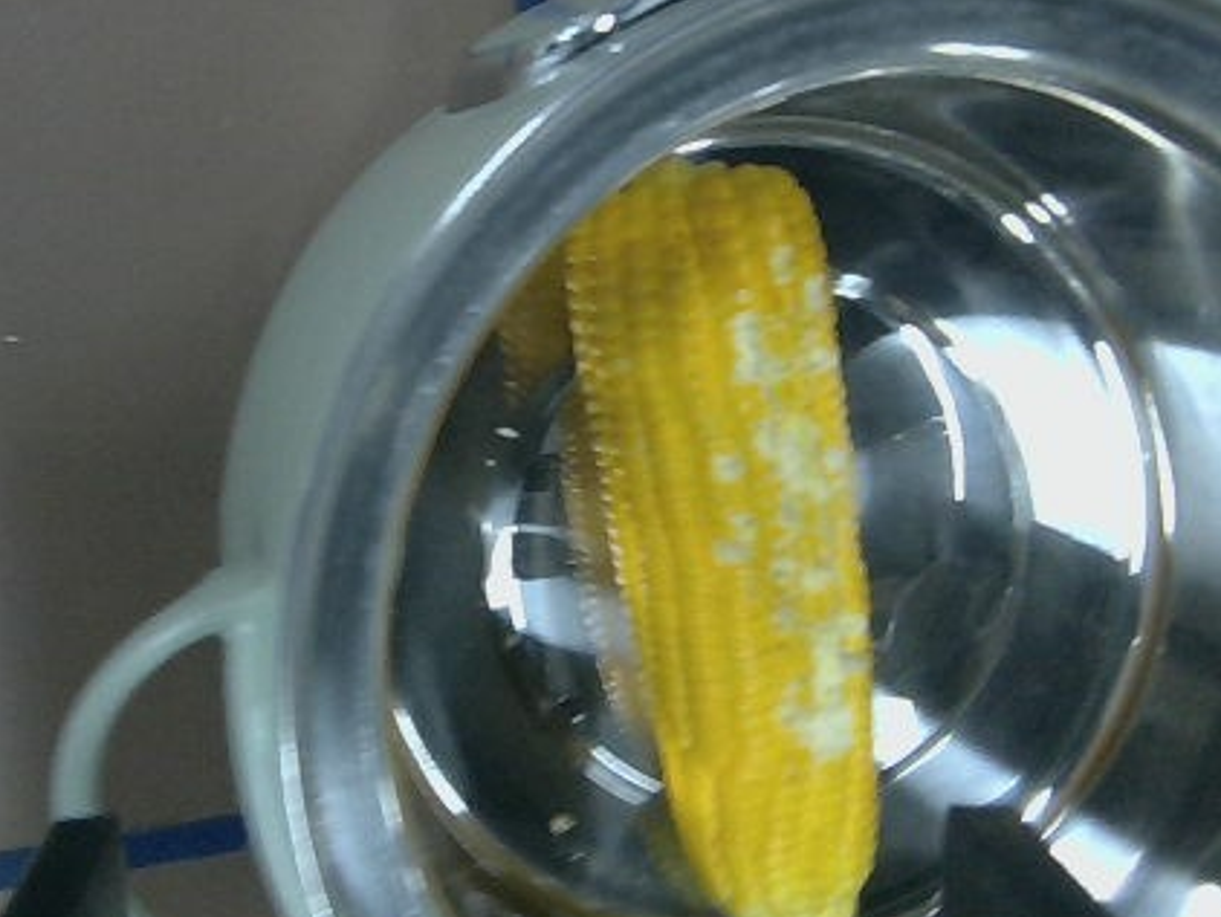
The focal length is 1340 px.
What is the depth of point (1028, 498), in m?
0.326
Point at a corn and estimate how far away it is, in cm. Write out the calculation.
Location: (695, 273)
Endpoints: (627, 599), (862, 571)
Apparent span = sqrt((862 - 627)^2 + (599 - 571)^2) = 237 px
Actual span ≈ 4.7 cm
Depth = focal length * actual span / apparent span = 1340 * 4.7 / 237 = 26.6 cm
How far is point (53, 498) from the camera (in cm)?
32.9
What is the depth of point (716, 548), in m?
0.260
